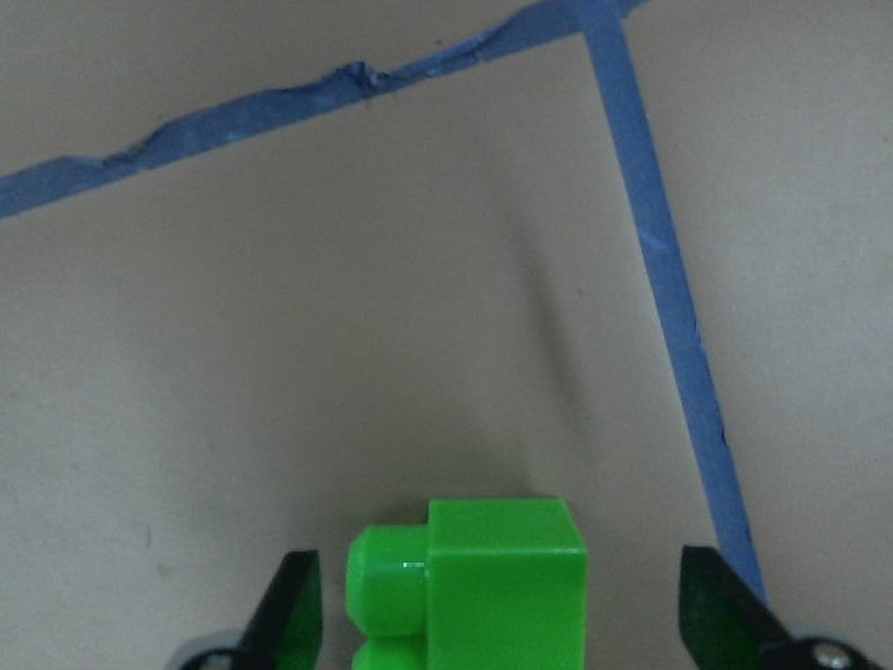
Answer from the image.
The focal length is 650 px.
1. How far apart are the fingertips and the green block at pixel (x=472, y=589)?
1.0 centimeters
